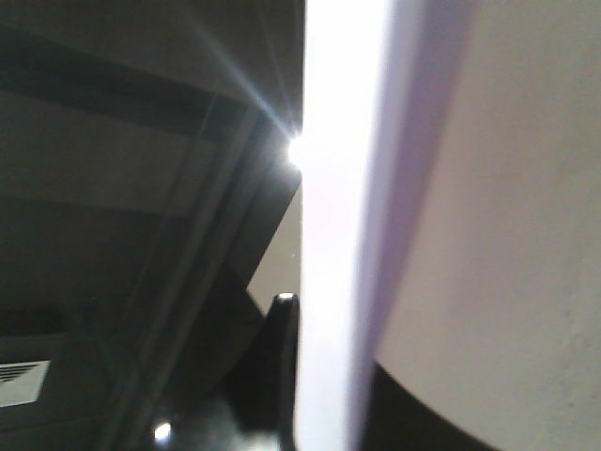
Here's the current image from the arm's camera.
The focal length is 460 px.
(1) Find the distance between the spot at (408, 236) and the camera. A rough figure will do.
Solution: 60cm
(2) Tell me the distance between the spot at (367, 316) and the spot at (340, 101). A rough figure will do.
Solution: 4cm
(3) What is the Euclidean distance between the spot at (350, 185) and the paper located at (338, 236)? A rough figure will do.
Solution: 1cm
